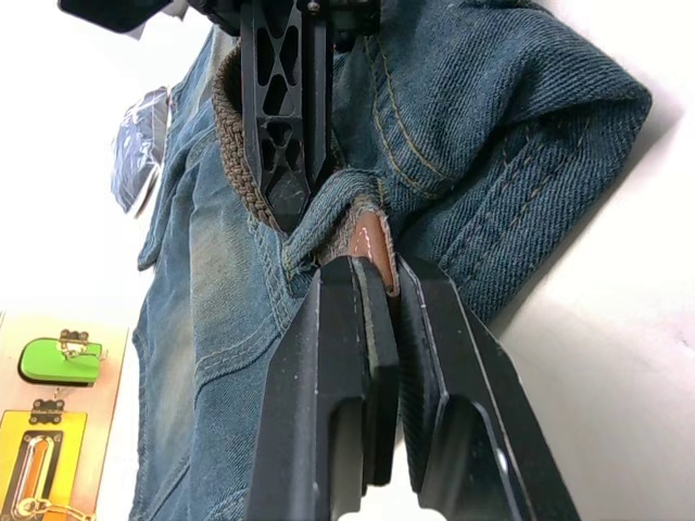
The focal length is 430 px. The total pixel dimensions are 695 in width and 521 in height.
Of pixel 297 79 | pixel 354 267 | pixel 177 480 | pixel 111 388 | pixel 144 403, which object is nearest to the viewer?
pixel 354 267

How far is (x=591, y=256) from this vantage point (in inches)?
3.94

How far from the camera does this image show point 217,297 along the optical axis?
250 mm

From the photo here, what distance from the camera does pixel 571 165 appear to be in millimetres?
100

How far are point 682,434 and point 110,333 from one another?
0.540 m

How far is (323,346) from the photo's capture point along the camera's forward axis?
6.3cm

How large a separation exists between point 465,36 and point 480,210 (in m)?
0.047

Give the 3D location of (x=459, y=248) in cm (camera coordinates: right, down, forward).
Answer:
(3.1, -0.3, 11.5)

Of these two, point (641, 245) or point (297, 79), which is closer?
point (641, 245)

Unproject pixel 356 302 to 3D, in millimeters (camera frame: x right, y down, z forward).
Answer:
(2, 7, 71)

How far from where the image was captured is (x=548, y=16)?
10.3 cm

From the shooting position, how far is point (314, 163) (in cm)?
15.3

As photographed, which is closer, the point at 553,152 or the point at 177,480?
the point at 553,152

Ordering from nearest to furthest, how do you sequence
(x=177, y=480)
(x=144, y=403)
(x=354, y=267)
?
(x=354, y=267)
(x=177, y=480)
(x=144, y=403)

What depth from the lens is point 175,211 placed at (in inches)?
14.32

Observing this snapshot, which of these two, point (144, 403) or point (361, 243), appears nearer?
point (361, 243)

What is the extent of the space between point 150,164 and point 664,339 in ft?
1.976

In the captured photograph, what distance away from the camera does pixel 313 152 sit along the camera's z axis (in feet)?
0.499

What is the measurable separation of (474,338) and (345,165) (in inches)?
4.32

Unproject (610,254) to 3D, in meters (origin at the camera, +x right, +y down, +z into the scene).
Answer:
(0.061, -0.001, 0.097)

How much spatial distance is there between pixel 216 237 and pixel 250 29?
158 mm

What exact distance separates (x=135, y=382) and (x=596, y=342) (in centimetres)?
44.1

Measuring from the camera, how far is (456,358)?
62 mm
